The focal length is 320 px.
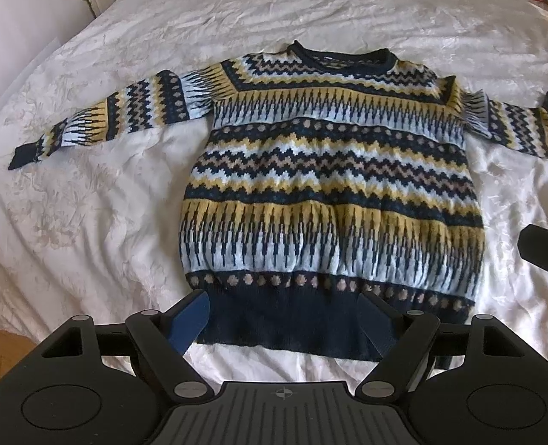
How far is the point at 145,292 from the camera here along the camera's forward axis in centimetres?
32.8

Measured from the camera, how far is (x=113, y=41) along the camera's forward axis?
625mm

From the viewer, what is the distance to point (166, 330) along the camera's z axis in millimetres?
96

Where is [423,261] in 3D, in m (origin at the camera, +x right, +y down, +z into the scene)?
(0.165, 0.043, 0.323)

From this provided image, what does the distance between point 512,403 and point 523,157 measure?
1.679 ft

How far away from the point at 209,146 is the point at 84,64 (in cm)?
46.8

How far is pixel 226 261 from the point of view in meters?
0.326

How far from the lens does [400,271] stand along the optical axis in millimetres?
318

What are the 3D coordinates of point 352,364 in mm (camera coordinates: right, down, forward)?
(82, 149, 302)

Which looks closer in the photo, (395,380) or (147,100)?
(395,380)

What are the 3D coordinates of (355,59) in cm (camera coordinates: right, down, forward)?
(14.6, -29.8, 51.4)

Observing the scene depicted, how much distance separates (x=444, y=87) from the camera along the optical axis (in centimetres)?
46.3

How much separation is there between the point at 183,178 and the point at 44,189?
0.233 meters

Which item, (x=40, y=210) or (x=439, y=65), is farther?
(x=439, y=65)

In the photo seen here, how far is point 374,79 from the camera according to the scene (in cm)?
47.8

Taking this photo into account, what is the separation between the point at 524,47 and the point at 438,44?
0.350 metres

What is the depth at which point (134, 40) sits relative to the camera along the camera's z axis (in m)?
0.614

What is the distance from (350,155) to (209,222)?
0.190 m

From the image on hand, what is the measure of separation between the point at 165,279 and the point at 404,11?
2.709 feet

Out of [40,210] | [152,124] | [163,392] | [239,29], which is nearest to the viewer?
[163,392]

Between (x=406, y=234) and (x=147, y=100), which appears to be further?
(x=147, y=100)

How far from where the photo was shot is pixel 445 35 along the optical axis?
57.8cm

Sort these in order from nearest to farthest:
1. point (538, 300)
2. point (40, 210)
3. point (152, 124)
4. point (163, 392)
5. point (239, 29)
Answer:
point (163, 392) < point (538, 300) < point (40, 210) < point (152, 124) < point (239, 29)
